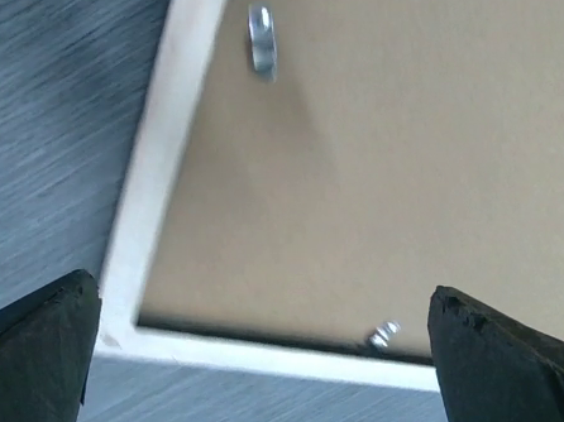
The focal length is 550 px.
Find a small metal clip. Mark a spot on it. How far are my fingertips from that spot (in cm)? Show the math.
Where the fingertips would meet: pixel (265, 292), depth ≈ 14.9 cm
Small metal clip: pixel (259, 18), depth ≈ 17.8 cm
Ahead = object depth − fingertip depth = 17.8 − 14.9 = 2.9 cm
Right of the fingertips ≈ -0.2 cm
Down from the fingertips ≈ -8.6 cm
Distance = √(ahead² + right² + down²) = √(2.9² + (-0.2)² + (-8.6)²) = 9.1 cm
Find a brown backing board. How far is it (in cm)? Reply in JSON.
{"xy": [531, 115], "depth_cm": 21.8}
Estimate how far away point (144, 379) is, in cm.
25.3
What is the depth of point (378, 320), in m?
0.252
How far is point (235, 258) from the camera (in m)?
0.219
